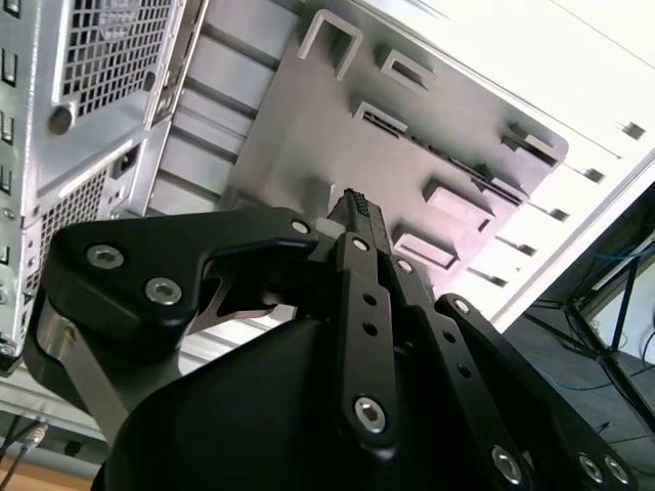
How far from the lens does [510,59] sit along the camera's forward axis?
10.82 inches

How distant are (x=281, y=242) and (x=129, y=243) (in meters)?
0.039

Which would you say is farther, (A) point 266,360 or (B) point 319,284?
(B) point 319,284

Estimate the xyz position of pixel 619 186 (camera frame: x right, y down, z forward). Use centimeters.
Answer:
(23.5, -4.4, 32.1)

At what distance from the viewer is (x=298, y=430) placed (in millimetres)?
65

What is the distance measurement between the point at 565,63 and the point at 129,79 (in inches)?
10.81

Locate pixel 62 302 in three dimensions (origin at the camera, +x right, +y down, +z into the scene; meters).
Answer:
(-0.049, 0.011, 0.075)

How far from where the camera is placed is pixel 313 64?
27.7 cm

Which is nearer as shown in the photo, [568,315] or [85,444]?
[568,315]

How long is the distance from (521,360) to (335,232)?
0.222 ft

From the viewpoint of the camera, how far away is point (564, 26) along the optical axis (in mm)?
263

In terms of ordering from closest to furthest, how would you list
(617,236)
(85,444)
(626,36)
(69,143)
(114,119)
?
(69,143)
(114,119)
(626,36)
(617,236)
(85,444)

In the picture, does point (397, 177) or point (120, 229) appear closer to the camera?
point (120, 229)

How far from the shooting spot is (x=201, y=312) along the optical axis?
0.102 m

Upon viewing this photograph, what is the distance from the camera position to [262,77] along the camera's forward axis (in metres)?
0.289

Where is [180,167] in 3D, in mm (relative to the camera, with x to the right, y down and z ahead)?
(-118, -61, 328)

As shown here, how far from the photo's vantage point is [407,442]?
72 mm

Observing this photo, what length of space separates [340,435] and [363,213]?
10.6 cm

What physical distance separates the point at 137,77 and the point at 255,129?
10.6cm

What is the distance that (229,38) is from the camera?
277 millimetres

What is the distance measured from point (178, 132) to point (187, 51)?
67 mm

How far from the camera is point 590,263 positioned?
4.053ft

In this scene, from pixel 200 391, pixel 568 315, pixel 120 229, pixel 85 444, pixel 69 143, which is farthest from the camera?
pixel 85 444
